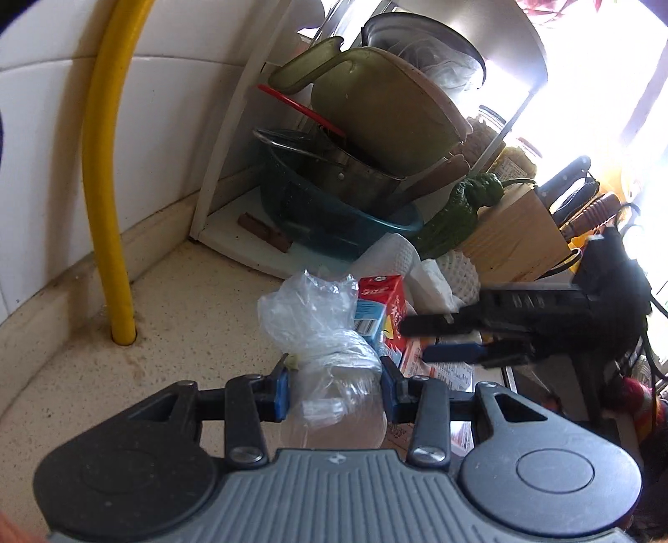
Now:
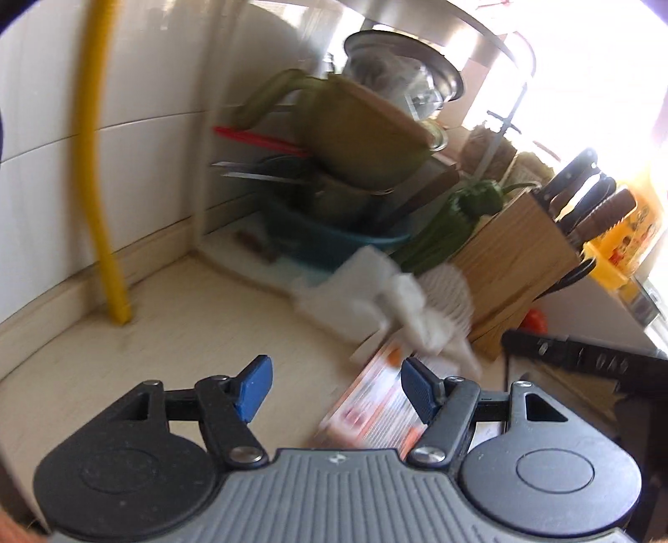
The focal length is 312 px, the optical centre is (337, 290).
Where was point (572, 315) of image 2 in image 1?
hidden
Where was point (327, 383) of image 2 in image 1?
hidden
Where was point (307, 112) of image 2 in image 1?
[348, 87]
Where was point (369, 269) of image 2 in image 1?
[397, 256]
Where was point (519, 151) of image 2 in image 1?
[506, 146]
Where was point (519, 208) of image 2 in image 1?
[523, 203]
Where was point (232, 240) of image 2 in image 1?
[236, 224]
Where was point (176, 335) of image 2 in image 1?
[203, 346]
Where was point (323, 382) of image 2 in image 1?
hidden
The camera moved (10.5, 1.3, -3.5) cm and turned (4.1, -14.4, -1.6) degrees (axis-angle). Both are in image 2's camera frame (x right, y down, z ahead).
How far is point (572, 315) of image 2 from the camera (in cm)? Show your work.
Same point in image 1: hidden, so can't triangulate
Depth by eye ≈ 40.3 cm
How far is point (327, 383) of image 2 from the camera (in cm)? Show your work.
Same point in image 1: hidden, so can't triangulate
Depth by eye ≈ 28.7 cm
